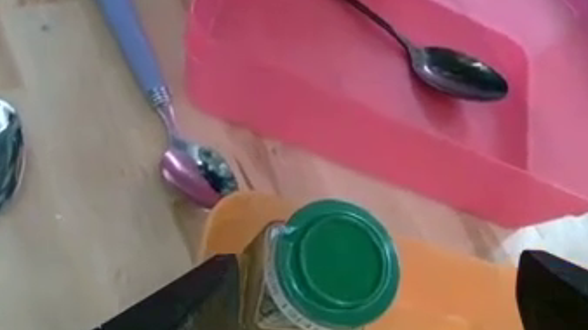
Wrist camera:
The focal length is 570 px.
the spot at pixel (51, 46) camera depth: 30.8 cm
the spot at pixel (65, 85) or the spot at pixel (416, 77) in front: The spot at pixel (65, 85)
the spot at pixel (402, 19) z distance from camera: 40.9 cm
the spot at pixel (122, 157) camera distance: 29.4 cm
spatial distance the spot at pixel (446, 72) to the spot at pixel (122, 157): 21.1 cm
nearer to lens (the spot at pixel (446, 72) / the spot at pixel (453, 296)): The spot at pixel (453, 296)
